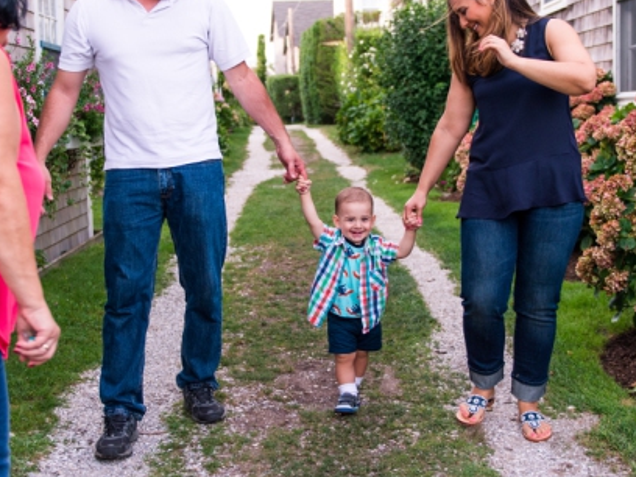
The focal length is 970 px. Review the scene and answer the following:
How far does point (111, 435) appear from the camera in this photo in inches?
152

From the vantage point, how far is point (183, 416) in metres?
4.37

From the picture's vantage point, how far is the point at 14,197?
6.68 ft

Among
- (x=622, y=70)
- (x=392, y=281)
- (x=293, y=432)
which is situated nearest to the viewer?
(x=293, y=432)

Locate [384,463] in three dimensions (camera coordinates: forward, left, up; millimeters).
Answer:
(3778, -256, -873)

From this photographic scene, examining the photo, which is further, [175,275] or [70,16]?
[175,275]

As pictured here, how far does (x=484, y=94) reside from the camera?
370cm

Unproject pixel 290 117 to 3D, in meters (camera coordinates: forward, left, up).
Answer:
(38.62, 1.09, 4.81)

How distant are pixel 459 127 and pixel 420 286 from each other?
3.15 m

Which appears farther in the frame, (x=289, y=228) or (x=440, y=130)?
(x=289, y=228)

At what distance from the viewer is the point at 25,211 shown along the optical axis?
2.08 m

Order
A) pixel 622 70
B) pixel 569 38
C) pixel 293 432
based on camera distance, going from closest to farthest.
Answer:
pixel 569 38, pixel 293 432, pixel 622 70

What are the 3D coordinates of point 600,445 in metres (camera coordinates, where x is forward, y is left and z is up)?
(3.94, -1.13, -0.83)

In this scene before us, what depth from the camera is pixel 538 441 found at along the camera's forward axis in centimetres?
401

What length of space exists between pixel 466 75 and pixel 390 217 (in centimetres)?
676

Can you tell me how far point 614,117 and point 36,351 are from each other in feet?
14.3

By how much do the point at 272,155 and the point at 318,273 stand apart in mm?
16407

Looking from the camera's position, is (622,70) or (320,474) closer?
(320,474)

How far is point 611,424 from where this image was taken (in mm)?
4082

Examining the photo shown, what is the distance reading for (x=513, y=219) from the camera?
3745mm

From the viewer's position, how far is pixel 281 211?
36.1ft

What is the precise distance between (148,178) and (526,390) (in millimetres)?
1742

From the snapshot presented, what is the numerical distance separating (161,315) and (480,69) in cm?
345
